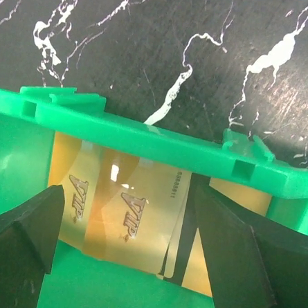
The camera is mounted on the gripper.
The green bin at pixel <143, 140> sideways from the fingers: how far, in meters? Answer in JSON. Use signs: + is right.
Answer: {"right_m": 0.012}
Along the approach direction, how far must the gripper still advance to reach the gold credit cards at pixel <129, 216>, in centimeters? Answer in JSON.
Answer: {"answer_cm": 1.1}
